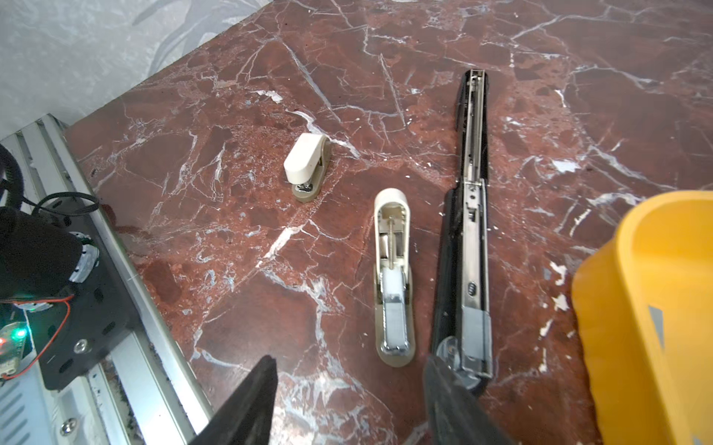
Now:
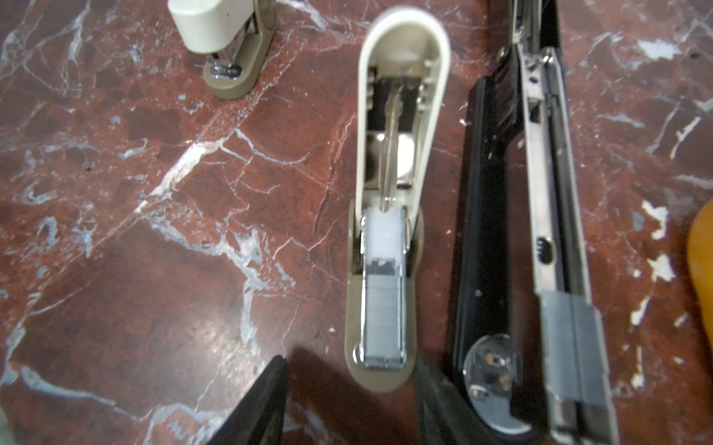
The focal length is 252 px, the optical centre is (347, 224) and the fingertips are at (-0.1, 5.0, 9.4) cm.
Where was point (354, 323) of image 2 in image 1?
[380, 330]
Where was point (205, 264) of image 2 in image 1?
[295, 296]
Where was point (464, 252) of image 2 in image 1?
[438, 291]
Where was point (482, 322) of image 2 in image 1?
[447, 329]
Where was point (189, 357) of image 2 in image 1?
[289, 347]
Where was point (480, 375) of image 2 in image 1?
[446, 356]
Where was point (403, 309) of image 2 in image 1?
[405, 320]
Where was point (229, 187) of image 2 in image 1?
[306, 253]
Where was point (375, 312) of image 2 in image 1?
[390, 323]
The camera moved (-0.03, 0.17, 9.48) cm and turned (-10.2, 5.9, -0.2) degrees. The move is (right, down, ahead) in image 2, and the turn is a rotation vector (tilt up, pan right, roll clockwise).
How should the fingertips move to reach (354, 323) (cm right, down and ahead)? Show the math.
Match in image 1: (380, 330)
Lens distortion: small, but non-square pixels can throw off triangulation
Depth ~ 10.2 cm
Right of the camera ~ 0.3 cm
Down from the camera ~ 3.8 cm
From the fingertips = (right, down, depth) - fingertips = (0.3, 3.8, 10.2) - (-0.1, 5.0, 9.4) = (0.4, -1.2, 0.8) cm
Would the fingertips close on that exact spot? maybe
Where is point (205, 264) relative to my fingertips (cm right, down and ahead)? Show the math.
Match in image 1: (295, 296)
Lens distortion: small
Without the rotation = (295, 296) rotated by (10.2, -5.9, 0.2) degrees = (269, 250)
Parallax in x = 269 - 205 = 64 px
Pixels from centre = 269 - 347 = -78 px
Depth = (focal length * move right - pixels from centre * move ahead) / parallax = (252 * (-0.03) - (-78) * 9.48) / 64 = (-7.56 - (-739.44)) / 64 = 731.88 / 64 = 11.4 cm
Right of the camera = (x - centre x) * depth / focal length = (205 - 347) * 11.4 / 252 = -6.4 cm
Down from the camera = (y - centre y) * depth / focal length = (264 - 224) * 11.4 / 252 = 1.8 cm
From the fingertips = (right, down, depth) - fingertips = (-6.4, 1.8, 11.4) - (-0.1, 5.0, 9.4) = (-6.3, -3.2, 2.0) cm
Would the fingertips close on that exact spot? no
